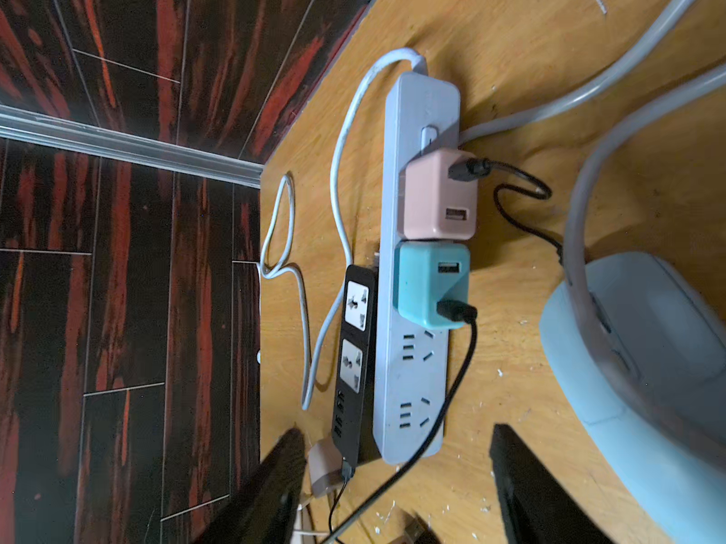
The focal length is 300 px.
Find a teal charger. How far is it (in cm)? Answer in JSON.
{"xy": [434, 263], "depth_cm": 14.6}
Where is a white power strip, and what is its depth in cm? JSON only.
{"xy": [422, 108], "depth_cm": 17.9}
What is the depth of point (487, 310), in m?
0.188
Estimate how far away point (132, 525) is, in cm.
53.9
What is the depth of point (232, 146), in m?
0.631
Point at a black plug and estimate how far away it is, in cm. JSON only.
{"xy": [455, 310], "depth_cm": 13.9}
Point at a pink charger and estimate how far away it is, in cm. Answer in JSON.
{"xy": [440, 201], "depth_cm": 14.4}
